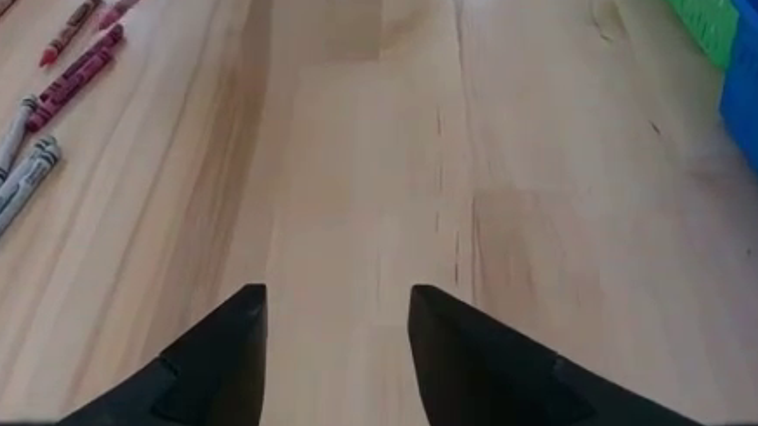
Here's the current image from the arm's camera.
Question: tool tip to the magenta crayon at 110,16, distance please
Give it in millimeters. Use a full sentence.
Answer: Measured at the fingertips, my distance to the magenta crayon at 110,16 is 380 mm.

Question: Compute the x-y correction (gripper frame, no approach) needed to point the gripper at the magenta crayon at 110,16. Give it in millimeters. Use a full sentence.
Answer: It's 151 mm left and 52 mm up in the gripper's frame.

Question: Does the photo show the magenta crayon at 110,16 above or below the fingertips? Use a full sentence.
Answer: The magenta crayon at 110,16 appears above the fingertips in the photo.

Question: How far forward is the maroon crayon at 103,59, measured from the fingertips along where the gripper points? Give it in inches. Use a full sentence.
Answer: The forward distance from the fingertips along the approach axis to the maroon crayon at 103,59 is 11.5 in.

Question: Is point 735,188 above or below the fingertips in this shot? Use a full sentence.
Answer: Point 735,188 appears above the fingertips in the shot.

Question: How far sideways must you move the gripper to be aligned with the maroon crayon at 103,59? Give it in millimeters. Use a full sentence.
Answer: In the left-right direction, the maroon crayon at 103,59 is displaced from the claw by 141 mm left.

